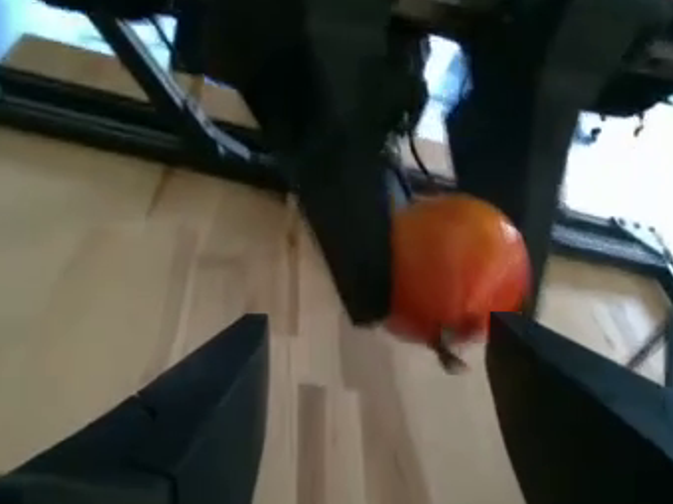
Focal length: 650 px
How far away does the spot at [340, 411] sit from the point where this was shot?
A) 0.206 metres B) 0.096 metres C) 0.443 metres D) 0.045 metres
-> C
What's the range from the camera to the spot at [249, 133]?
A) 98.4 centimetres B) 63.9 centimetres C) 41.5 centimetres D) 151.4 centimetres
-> B
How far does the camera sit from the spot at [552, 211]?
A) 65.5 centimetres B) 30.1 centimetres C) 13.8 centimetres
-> C
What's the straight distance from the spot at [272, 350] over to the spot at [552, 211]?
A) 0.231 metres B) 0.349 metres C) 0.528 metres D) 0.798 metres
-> B
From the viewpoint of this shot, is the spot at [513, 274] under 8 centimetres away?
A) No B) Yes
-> A
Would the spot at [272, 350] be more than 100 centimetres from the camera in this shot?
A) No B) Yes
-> A
